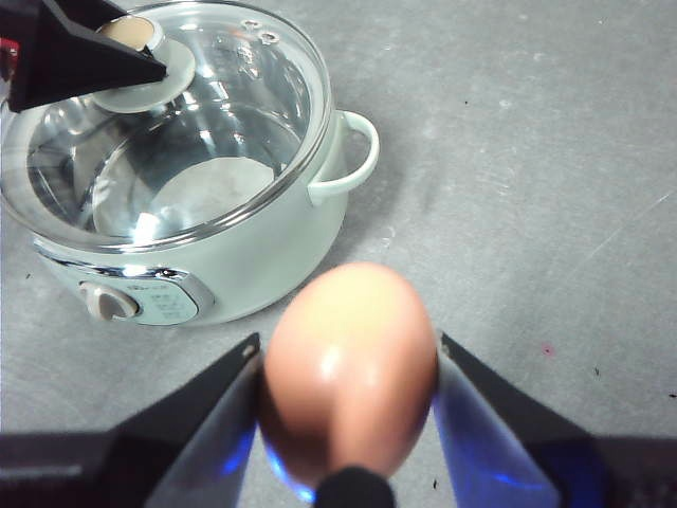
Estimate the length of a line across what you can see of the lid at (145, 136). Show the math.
Actual span: about 23.7 cm
Edges: (8, 206), (316, 51)
Apparent span = sqrt((316 - 8)^2 + (206 - 51)^2) = 345 px
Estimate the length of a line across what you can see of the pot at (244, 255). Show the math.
Actual span: about 24.1 cm
Edges: (63, 280), (321, 55)
Apparent span = sqrt((321 - 63)^2 + (280 - 55)^2) = 342 px
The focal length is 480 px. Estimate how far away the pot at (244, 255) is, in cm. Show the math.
Distance from the camera = focal length * actual span / apparent span = 480 * 24.1 / 342 = 33.8 cm
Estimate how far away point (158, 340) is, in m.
0.399
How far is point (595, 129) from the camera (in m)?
0.488
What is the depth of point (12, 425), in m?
0.368
